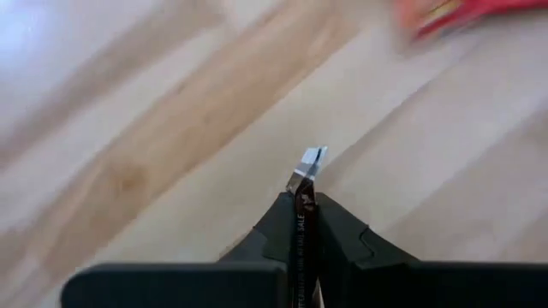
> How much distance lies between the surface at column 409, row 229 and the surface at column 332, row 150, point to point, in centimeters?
Around 5.8 centimeters, point to point.
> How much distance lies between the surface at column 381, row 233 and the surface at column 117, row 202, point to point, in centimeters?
Around 14.5 centimeters, point to point.
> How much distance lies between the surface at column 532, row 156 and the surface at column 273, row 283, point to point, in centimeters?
Around 17.4 centimeters, point to point.
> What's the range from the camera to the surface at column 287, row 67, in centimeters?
Estimated at 15.0 centimeters.
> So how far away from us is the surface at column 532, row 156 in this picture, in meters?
It's about 0.144 meters away.
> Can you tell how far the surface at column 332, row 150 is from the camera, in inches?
That's 5.8 inches.
